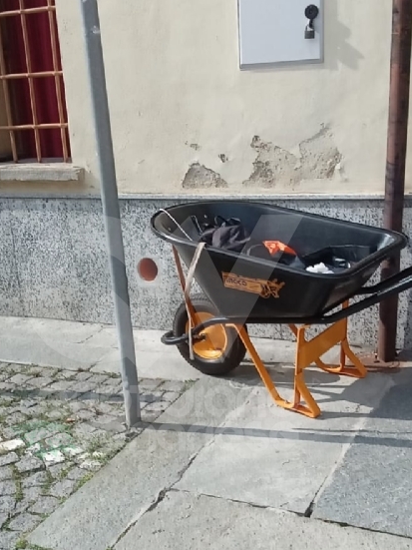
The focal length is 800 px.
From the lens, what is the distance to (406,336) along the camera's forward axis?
4.84 m

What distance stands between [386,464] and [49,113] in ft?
13.6

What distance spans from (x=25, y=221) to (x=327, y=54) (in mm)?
2546

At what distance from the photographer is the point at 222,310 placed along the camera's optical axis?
164 inches

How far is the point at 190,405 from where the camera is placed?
4362mm

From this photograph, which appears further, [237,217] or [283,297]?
[237,217]

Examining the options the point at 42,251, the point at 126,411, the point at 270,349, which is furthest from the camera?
the point at 42,251

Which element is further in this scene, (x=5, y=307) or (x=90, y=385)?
(x=5, y=307)

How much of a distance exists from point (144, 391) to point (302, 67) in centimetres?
212

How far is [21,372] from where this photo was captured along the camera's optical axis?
513cm

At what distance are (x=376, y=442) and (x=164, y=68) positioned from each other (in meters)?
2.79

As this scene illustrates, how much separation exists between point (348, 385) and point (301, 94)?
1742 mm

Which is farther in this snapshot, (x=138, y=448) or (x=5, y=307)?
(x=5, y=307)

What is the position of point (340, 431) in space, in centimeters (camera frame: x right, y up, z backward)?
(66, -77, -391)

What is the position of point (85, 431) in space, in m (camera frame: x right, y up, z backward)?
(-0.64, -0.83, -4.17)

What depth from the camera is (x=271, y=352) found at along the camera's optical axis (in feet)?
16.5

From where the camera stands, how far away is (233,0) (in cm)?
496

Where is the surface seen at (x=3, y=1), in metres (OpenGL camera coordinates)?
(-1.60, 2.15, -6.40)

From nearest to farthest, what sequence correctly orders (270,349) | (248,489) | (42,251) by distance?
(248,489)
(270,349)
(42,251)

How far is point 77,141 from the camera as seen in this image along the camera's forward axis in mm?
5691

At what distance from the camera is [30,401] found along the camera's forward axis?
4.63 meters

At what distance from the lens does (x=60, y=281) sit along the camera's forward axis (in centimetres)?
597

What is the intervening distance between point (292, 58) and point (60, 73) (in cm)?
183
